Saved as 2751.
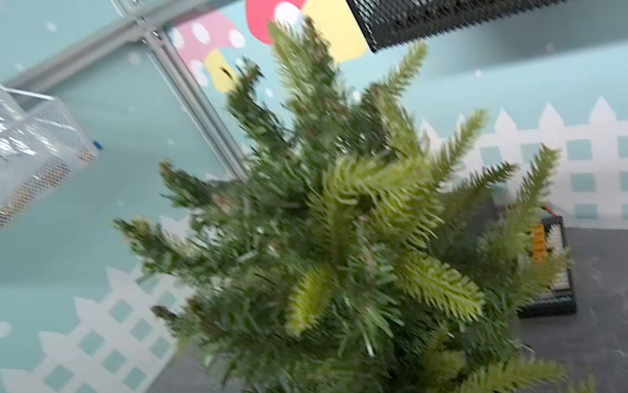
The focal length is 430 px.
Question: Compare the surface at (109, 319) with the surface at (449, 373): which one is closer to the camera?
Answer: surface at (449, 373)

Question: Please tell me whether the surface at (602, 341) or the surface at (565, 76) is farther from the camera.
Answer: surface at (565, 76)

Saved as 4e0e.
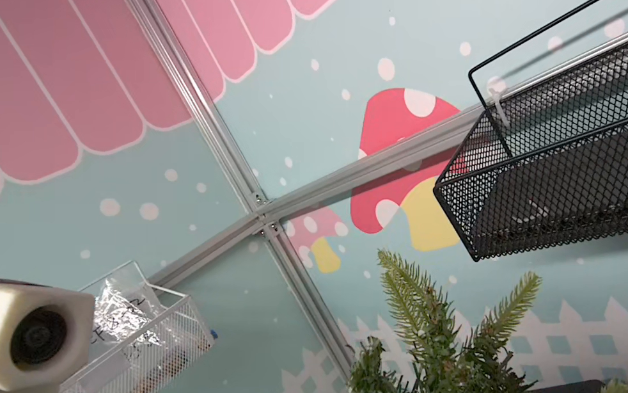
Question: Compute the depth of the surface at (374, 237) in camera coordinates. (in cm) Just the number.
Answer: 72.0

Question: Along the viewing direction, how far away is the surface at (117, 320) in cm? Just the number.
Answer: 63.9

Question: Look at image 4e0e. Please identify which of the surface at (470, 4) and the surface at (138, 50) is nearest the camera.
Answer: surface at (470, 4)

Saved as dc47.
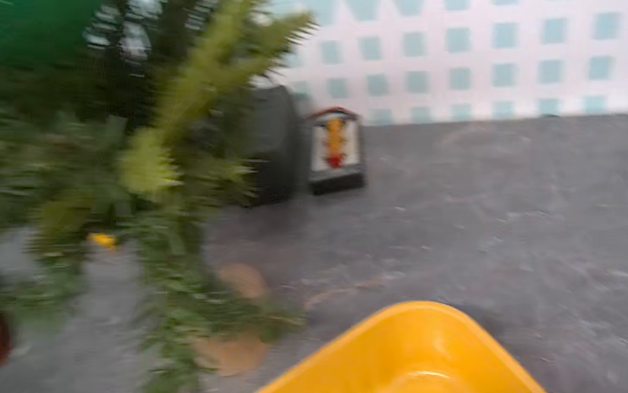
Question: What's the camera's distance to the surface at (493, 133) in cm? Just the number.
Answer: 53.7

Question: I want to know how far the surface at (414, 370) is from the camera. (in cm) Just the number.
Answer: 31.6

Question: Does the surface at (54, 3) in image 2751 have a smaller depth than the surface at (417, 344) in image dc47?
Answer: No

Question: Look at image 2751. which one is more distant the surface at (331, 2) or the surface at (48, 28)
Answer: surface at (48, 28)

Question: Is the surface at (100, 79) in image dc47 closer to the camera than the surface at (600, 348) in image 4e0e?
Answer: Yes

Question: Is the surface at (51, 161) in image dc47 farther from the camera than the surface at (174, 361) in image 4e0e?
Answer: No

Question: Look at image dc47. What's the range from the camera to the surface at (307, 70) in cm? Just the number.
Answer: 67.2

